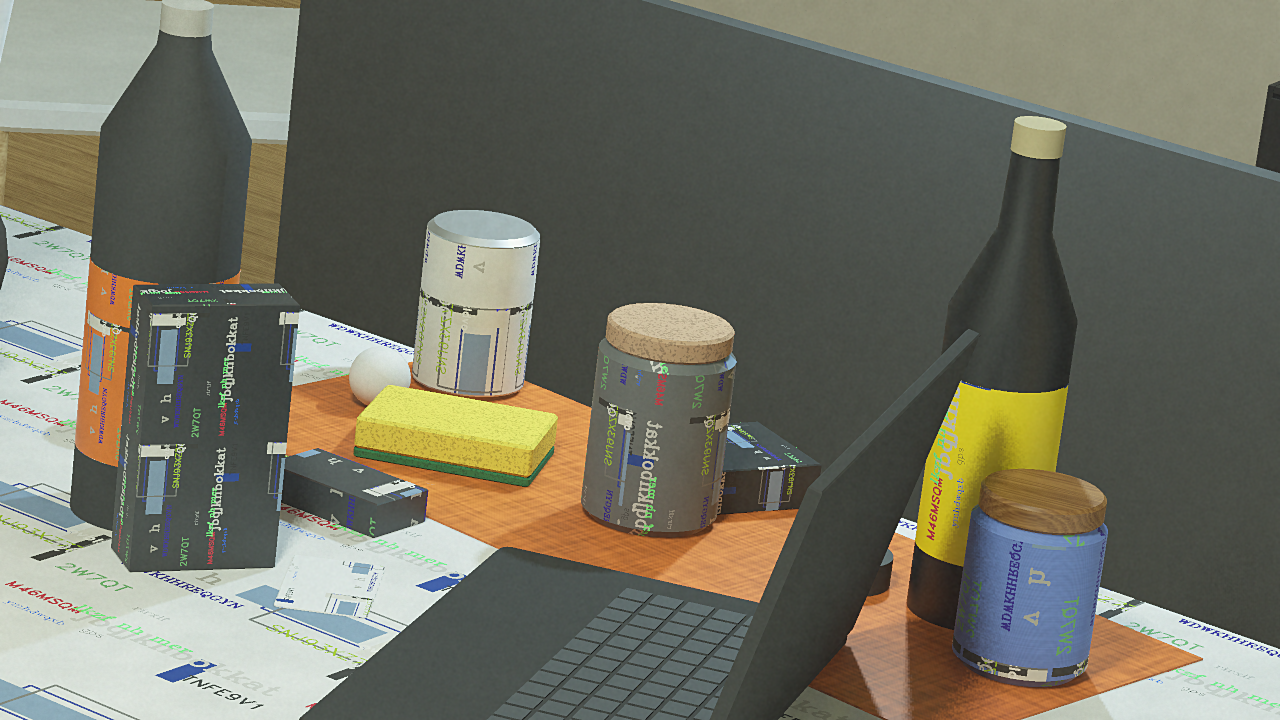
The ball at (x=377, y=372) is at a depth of 296 centimetres.
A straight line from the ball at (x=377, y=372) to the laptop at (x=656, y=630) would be 40 centimetres long.
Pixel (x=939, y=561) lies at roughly 272 centimetres from the camera.
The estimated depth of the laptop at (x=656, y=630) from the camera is 263 centimetres.
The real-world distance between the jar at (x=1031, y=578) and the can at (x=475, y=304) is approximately 53 centimetres.
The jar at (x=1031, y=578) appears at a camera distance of 262 centimetres.
